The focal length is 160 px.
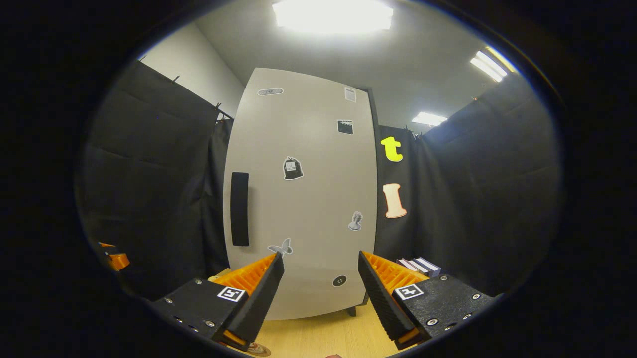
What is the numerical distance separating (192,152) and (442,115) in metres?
4.038

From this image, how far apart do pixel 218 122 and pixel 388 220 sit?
156.8 centimetres

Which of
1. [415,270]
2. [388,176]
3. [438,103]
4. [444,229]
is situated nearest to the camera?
[415,270]

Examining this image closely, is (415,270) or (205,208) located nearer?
(415,270)

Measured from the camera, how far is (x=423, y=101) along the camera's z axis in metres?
2.084

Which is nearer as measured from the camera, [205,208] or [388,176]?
[205,208]

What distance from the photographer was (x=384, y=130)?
1319 mm

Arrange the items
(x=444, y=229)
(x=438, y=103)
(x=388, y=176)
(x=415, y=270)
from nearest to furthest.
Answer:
(x=415, y=270), (x=444, y=229), (x=388, y=176), (x=438, y=103)

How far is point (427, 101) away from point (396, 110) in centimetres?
72.4

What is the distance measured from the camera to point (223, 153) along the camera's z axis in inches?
39.08

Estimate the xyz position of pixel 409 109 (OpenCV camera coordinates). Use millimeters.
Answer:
(1793, -1661, 2474)

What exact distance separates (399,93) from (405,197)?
88.16 inches

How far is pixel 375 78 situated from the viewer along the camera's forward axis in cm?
181.9

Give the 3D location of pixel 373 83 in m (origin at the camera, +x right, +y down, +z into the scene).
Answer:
(0.866, -1.801, 1.960)

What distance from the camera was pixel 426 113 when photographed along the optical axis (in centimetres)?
244.0

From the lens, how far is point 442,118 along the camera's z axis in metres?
2.315

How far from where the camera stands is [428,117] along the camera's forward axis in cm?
257.1

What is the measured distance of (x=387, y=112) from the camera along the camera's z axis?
2741mm

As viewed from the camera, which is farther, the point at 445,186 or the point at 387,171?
the point at 387,171

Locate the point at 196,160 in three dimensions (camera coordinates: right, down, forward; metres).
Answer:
(-0.869, -0.179, 0.866)

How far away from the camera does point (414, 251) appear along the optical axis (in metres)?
0.900

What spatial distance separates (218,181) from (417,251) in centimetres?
151.7

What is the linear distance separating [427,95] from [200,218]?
3.496 meters
